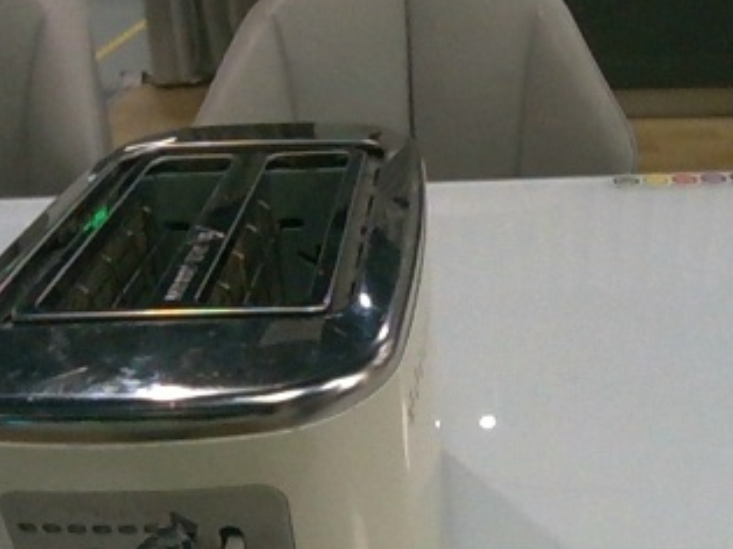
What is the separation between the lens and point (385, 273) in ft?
1.040

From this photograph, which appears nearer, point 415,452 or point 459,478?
point 415,452

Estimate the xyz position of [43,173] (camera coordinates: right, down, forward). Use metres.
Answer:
(-0.345, -0.108, 1.044)

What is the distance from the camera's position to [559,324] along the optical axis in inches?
25.27

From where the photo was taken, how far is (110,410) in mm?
258

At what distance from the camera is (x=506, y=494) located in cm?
49.1

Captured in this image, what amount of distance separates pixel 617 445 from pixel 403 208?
23.5 centimetres

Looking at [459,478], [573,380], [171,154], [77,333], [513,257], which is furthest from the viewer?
[513,257]

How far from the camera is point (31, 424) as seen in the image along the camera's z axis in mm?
260

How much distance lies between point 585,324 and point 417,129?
0.490m

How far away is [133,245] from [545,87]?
694 mm

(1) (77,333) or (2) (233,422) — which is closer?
(2) (233,422)

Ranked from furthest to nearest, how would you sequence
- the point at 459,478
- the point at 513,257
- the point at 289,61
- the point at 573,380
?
the point at 289,61
the point at 513,257
the point at 573,380
the point at 459,478

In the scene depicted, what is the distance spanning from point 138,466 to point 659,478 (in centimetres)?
32.8

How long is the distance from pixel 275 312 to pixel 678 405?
0.344m

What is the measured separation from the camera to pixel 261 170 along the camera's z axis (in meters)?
0.426

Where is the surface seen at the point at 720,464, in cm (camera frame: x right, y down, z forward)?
(19.8, 10.6, 49.8)

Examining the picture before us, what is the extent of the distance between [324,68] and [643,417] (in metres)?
0.639

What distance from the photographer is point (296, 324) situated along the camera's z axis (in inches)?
11.24

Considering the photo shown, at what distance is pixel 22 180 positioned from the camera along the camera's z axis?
3.582 feet

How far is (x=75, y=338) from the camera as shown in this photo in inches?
11.34

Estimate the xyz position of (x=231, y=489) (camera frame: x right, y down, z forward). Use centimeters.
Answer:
(-3.8, 6.1, 26.4)

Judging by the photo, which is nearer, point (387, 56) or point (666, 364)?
point (666, 364)
